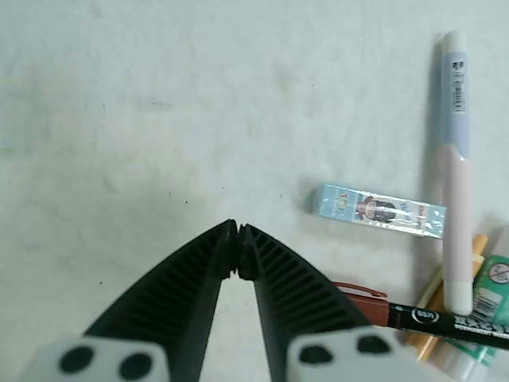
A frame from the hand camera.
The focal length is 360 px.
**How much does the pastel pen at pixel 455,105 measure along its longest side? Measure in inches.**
5.7 in

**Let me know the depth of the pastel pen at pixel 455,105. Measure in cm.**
18.3 cm

